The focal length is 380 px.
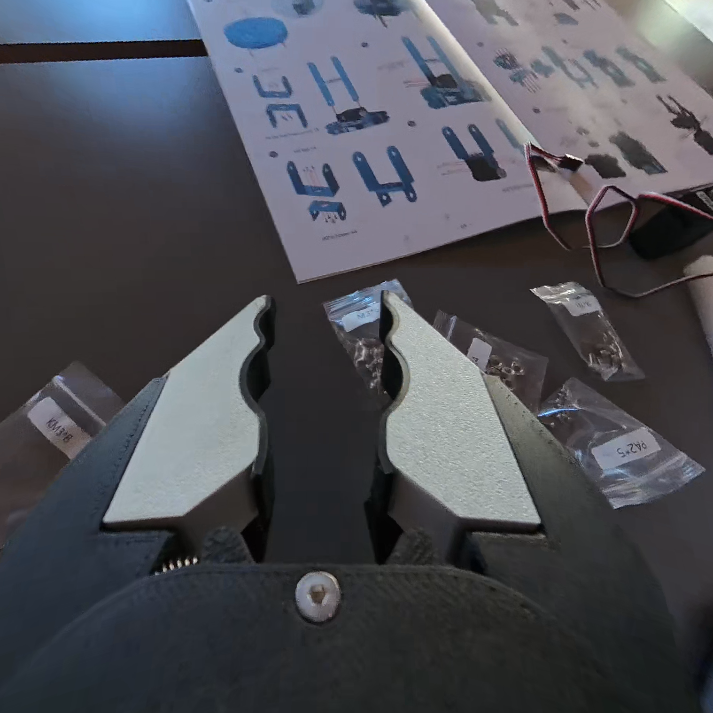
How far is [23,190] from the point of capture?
0.597ft

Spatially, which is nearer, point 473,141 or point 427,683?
point 427,683

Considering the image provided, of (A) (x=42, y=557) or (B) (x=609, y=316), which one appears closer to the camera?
(A) (x=42, y=557)

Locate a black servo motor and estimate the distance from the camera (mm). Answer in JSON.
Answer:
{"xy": [679, 222], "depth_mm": 224}

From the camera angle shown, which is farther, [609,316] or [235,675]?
[609,316]

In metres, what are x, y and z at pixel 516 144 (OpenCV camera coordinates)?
(0.107, -0.145, 0.255)

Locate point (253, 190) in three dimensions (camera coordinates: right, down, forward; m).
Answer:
(-0.062, -0.099, 0.211)

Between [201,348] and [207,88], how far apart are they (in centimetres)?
23.3

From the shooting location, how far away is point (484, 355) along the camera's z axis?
0.196 metres

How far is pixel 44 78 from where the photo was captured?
213 millimetres

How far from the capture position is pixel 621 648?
0.054 meters

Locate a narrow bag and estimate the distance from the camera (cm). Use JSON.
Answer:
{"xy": [589, 332], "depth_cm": 21.0}

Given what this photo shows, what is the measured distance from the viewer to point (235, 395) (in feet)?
0.285

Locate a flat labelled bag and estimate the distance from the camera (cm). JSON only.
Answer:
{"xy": [25, 442], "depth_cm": 14.2}

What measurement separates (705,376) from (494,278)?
12.4 centimetres

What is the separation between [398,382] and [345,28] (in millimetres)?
311

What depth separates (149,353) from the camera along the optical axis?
165mm

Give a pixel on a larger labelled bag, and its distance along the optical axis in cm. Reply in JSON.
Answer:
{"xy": [616, 449], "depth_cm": 18.0}

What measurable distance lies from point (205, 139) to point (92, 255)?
0.334ft

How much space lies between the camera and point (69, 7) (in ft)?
0.792

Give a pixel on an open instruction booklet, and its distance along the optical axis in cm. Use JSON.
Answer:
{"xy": [367, 115], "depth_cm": 24.6}

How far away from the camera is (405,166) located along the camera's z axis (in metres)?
0.235
